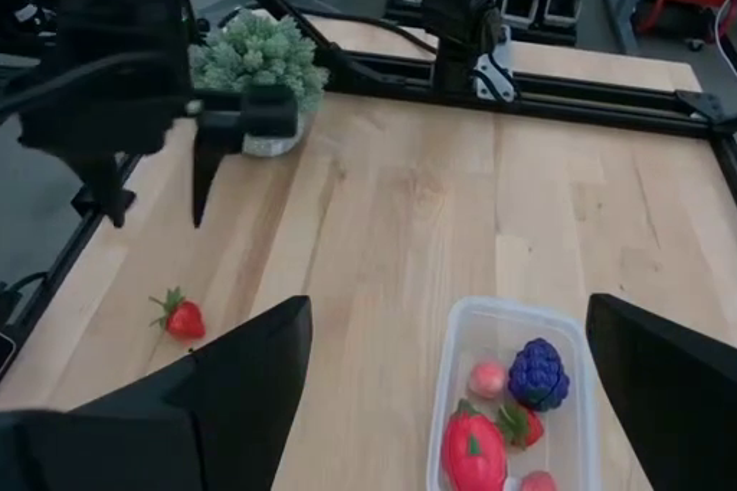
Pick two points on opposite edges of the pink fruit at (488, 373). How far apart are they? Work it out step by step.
Actual size ≈ 3.1 cm
Edges: (481, 396), (493, 361)
Size in pixels = √((493 − 481)² + (396 − 361)²) = 37 px
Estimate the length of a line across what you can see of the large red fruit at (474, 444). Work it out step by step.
Actual size ≈ 4.5 cm
Edges: (442, 444), (504, 444)
Size in pixels = 504 − 442 = 62 px
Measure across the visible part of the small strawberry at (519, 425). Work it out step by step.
Actual size ≈ 3.6 cm
Edges: (505, 404), (531, 443)
Size in pixels = √((531 − 505)² + (443 − 404)²) = 47 px
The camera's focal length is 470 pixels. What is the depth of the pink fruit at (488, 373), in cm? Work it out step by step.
Depth = focal length × actual size ÷ size in pixels = 470 × 3.1 ÷ 37 = 39.4 cm
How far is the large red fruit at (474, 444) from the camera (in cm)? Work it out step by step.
Depth = focal length × actual size ÷ size in pixels = 470 × 4.5 ÷ 62 = 34.1 cm
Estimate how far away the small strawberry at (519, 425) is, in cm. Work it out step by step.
Depth = focal length × actual size ÷ size in pixels = 470 × 3.6 ÷ 47 = 36.0 cm
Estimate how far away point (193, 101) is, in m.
0.271
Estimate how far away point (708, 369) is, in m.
0.069
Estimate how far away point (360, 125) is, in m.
0.607
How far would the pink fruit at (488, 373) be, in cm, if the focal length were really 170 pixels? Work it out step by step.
Depth = focal length × actual size ÷ size in pixels = 170 × 3.1 ÷ 37 = 14.2 cm
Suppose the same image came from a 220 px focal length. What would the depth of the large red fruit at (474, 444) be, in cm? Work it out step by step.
Depth = focal length × actual size ÷ size in pixels = 220 × 4.5 ÷ 62 = 16.0 cm
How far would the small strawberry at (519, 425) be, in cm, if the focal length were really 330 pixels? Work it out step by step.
Depth = focal length × actual size ÷ size in pixels = 330 × 3.6 ÷ 47 = 25.3 cm
